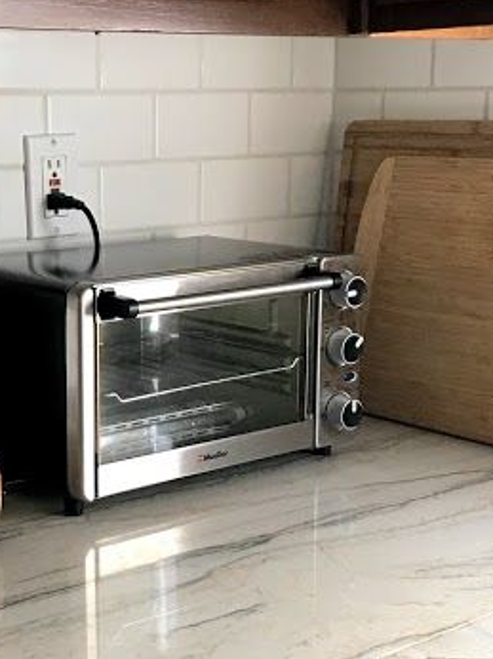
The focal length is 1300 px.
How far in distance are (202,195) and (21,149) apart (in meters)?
0.29

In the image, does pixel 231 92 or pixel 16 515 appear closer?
pixel 16 515

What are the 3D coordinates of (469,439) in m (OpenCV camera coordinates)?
(0.27, 0.13, 1.61)

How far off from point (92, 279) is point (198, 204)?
0.46 meters

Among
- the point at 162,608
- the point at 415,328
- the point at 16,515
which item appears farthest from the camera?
the point at 415,328

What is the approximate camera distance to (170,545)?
49.1 inches

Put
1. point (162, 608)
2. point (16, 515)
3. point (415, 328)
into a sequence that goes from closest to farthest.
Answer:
1. point (162, 608)
2. point (16, 515)
3. point (415, 328)

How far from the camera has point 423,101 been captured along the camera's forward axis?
5.69ft

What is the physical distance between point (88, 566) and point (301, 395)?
397 mm

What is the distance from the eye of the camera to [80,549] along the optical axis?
4.03 ft

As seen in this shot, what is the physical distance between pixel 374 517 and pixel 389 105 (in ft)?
2.18

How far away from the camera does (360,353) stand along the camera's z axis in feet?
5.23

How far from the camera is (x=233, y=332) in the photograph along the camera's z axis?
4.73ft

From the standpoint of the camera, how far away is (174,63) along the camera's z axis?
5.45 ft

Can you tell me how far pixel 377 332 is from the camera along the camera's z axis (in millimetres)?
1695

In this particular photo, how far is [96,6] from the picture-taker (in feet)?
4.13

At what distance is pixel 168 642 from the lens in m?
1.02

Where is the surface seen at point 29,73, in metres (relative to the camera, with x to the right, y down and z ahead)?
(-0.25, -0.30, 1.51)

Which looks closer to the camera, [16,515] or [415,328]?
[16,515]

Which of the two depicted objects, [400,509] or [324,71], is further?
[324,71]

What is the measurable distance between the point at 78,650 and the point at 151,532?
293mm

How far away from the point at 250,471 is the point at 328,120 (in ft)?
1.96

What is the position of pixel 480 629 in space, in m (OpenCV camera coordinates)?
(0.19, 0.24, 1.06)
